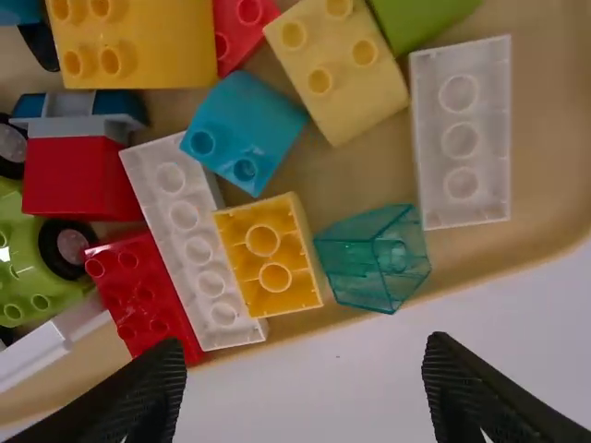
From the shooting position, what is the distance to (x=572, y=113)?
133 mm

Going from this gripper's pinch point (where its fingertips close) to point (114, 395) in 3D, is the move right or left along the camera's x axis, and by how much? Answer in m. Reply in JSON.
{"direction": "left", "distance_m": 0.034}

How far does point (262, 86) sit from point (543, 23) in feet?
0.331

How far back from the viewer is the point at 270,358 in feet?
0.609

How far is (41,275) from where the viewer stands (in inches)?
5.64

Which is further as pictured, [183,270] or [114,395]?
[183,270]

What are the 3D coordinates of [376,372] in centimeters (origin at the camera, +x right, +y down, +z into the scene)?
(3.7, 7.4, 18.1)

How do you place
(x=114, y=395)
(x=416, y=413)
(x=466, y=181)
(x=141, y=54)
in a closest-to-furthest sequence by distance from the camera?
(x=114, y=395)
(x=141, y=54)
(x=466, y=181)
(x=416, y=413)

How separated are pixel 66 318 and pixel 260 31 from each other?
0.457 feet

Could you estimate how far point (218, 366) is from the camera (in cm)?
19.1

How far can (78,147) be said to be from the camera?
0.444ft

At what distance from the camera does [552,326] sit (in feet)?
0.534

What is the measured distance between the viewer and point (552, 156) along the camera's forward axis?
0.138 m

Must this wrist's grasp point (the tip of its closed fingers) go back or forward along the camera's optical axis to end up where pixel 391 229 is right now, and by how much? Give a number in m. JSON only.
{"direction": "forward", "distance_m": 0.042}

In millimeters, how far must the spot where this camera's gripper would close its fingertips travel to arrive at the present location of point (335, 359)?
94

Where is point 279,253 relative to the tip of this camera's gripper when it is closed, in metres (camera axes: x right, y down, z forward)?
(-0.010, -0.023, 0.047)

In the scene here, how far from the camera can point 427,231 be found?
0.152m

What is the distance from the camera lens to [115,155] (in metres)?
0.141

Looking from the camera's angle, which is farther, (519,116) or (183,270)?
(183,270)

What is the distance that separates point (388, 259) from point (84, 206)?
0.116 m

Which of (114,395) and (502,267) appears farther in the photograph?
(502,267)

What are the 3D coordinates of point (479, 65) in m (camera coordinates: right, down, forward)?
(0.060, -0.054, 0.122)

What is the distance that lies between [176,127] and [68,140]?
0.040 metres

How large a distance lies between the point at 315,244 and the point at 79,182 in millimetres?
93

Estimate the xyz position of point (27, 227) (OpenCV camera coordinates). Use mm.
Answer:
(-112, 1, 145)

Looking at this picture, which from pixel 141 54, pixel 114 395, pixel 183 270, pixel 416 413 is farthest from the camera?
pixel 416 413

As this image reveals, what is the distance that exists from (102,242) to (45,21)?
8.7 centimetres
